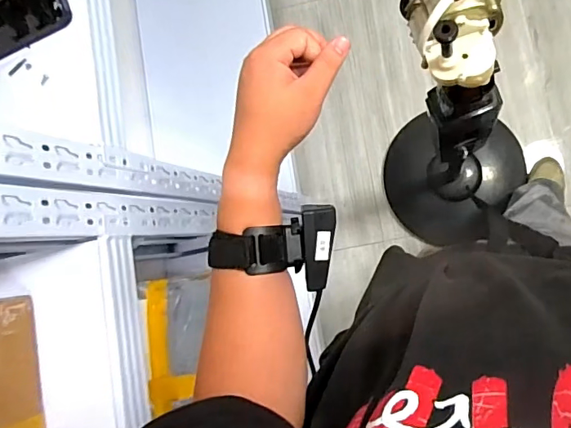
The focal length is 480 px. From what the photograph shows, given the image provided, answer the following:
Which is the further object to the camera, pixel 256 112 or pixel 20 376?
pixel 20 376

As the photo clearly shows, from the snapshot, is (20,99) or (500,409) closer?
(500,409)

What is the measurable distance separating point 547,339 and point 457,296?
76 mm

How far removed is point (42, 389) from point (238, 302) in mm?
358

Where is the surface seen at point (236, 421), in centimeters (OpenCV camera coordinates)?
(-2.7, 13.6, 34.4)

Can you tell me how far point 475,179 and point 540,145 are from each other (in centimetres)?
23.0

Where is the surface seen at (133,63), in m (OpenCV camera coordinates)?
(-0.423, -0.450, 1.488)

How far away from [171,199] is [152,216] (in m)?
0.06

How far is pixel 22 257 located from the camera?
26.72 inches

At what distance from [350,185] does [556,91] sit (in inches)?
26.88

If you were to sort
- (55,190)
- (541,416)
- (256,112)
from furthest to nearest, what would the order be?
(55,190), (256,112), (541,416)

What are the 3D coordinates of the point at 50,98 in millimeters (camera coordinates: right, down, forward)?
(-279, -148, 653)

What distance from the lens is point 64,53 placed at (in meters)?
0.65

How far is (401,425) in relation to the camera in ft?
0.80

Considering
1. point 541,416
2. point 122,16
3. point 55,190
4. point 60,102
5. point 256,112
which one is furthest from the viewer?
point 122,16

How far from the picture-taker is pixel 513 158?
1.25 meters

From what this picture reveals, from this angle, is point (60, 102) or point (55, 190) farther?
point (60, 102)

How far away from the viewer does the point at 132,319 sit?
645mm

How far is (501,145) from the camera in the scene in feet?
4.12

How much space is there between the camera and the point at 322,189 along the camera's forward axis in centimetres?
148.6

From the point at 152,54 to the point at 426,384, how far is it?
1.64 meters

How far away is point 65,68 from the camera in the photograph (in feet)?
2.14

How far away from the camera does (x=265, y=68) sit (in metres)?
0.37
